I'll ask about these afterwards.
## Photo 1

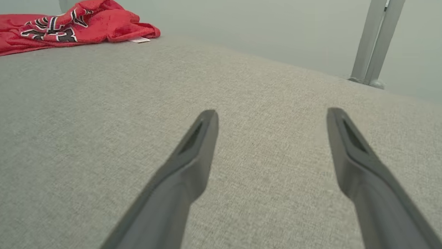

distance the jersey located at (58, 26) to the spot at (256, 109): 15.8in
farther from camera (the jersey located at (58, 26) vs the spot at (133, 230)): the jersey located at (58, 26)
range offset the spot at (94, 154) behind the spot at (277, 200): 2.1in
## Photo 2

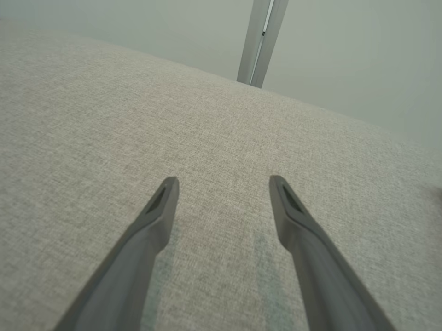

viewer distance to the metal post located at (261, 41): 22.2in
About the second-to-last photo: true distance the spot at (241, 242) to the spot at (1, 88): 15.1in
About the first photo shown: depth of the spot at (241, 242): 8.3in
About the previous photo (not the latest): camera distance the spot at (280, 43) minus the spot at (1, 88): 14.9in
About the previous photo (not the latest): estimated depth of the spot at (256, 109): 13.3in
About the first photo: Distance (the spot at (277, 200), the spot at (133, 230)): 7.3in
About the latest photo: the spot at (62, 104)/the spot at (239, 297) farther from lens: the spot at (62, 104)
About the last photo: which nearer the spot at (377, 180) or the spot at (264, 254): the spot at (264, 254)
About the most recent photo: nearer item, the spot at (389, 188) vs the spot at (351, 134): the spot at (389, 188)
